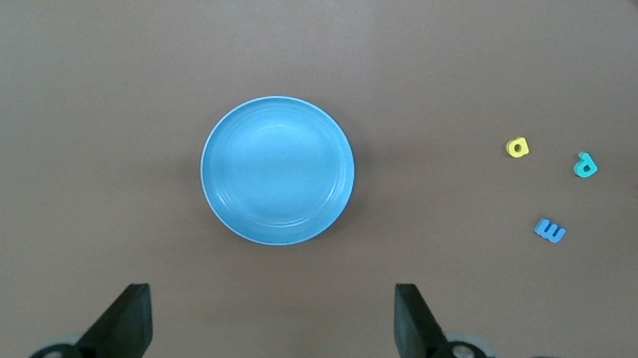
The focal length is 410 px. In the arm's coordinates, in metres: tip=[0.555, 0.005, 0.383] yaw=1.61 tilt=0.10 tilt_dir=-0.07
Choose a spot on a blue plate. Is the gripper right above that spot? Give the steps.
Blue plate: at (276, 156)
Going straight down, the gripper lands at: (295, 130)
Gap right in the image ~ -0.025 m
Gap up in the image ~ -0.032 m
Image right, in the arm's axes = (cos(yaw), sin(yaw)) = (cos(1.61), sin(1.61)) = (-0.039, 0.999)
Image up, in the arm's axes = (-sin(yaw), cos(yaw)) = (-0.999, -0.039)
Move = gap right * image right + gap up * image up = -0.025 * (-0.039, 0.999) + (-0.032) * (-0.999, -0.039) = (0.033, -0.024) m
Target = tip + move = (0.555, 0.005) + (0.033, -0.024) = (0.588, -0.019) m
Distance to move = sqrt(0.033**2 + (-0.024)**2) = 0.041 m
Lined up (within 0.02 m)? 0.041 >= 0.02, so no
